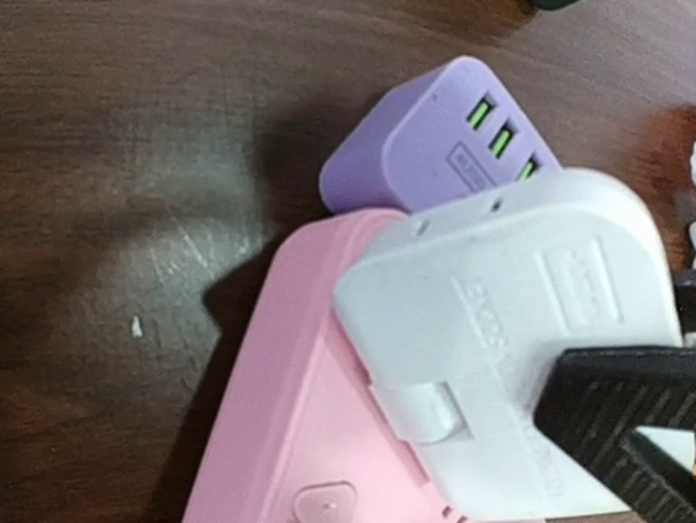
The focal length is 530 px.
### So how far away from us is the spot at pixel 605,169 in this picture (inches)? Tell me briefly.
Its depth is about 8.1 inches.

### What depth does the camera see the spot at pixel 134,501 at (inches)? Tell me briefly.
Depth: 4.4 inches.

### Say which is nearer to the lens: the spot at pixel 679,233 or the spot at pixel 676,497. Tell me briefly.
The spot at pixel 676,497, it seems.

### Answer this for the image: the spot at pixel 647,30 closer to the camera than the spot at pixel 151,404?
no

